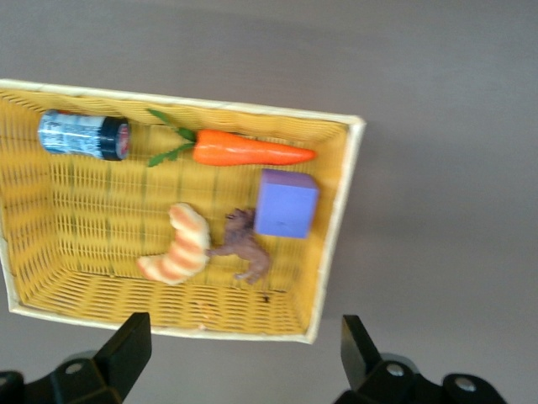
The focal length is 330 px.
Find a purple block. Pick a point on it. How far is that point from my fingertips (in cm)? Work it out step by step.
Where the fingertips would meet: pixel (249, 321), depth ≈ 16.4 cm
Purple block: pixel (288, 195), depth ≈ 36.1 cm
Ahead = object depth - fingertip depth = 36.1 - 16.4 = 19.7 cm
Right of the fingertips ≈ 3.0 cm
Down from the fingertips ≈ -6.8 cm
Total distance = √(ahead² + right² + down²) = √(19.7² + 3.0² + (-6.8)²) = 21.1 cm
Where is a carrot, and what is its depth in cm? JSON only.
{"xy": [217, 147], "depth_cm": 36.4}
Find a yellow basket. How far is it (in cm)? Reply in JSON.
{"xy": [81, 216], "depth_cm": 42.3}
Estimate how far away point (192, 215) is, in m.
0.41
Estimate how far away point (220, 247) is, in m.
0.42
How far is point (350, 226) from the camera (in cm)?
44.6
